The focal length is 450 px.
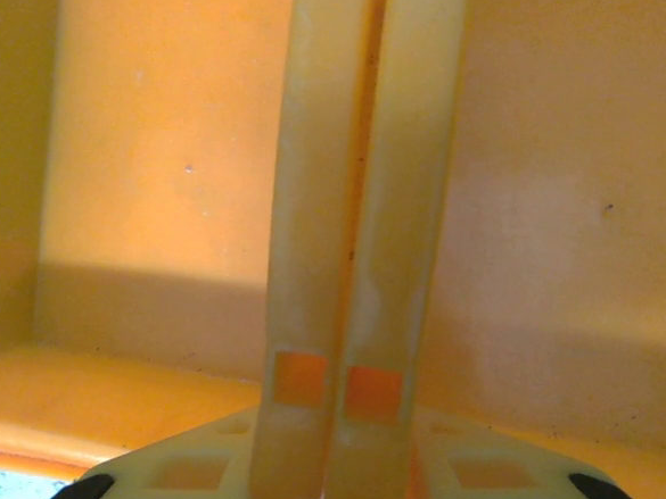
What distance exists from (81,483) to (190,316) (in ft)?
0.230

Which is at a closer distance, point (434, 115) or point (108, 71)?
point (434, 115)

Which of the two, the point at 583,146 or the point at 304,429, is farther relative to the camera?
the point at 583,146

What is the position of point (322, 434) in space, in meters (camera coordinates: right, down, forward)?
(-0.001, 0.027, 0.064)

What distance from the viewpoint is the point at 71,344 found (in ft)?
0.435

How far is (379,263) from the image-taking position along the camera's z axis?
0.198ft

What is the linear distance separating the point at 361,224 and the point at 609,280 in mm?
92

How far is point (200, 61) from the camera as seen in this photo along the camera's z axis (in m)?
0.125

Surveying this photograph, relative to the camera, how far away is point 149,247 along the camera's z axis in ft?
0.422

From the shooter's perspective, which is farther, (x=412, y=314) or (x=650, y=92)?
(x=650, y=92)

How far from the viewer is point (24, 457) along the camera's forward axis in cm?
10.1

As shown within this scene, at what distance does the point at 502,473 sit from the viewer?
2.67 inches

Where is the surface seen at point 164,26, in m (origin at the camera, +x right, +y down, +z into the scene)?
(-0.047, -0.062, 0.125)

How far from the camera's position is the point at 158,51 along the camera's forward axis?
0.413 ft

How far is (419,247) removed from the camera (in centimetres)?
6.0

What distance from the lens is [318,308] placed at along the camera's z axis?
2.47 inches

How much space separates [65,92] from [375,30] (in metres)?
0.109

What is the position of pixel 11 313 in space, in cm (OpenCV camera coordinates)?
(-9.3, 1.9, 12.7)

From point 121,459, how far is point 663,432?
0.132m

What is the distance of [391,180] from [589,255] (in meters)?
0.086

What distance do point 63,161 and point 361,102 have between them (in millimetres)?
108
